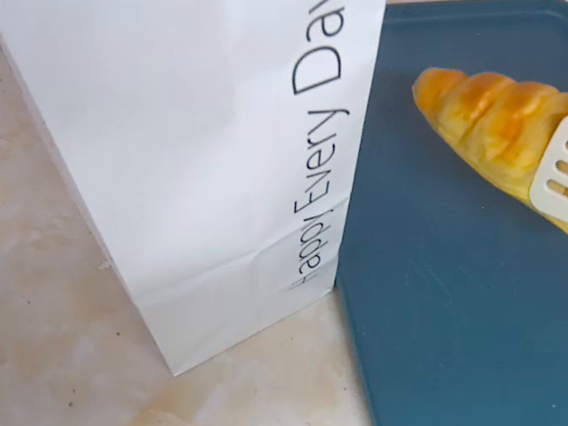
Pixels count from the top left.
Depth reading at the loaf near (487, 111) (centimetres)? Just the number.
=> 32.7
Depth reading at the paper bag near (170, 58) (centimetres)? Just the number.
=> 17.2
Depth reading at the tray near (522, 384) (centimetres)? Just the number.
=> 34.1
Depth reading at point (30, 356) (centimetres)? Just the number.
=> 36.2
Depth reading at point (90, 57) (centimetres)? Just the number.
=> 15.9
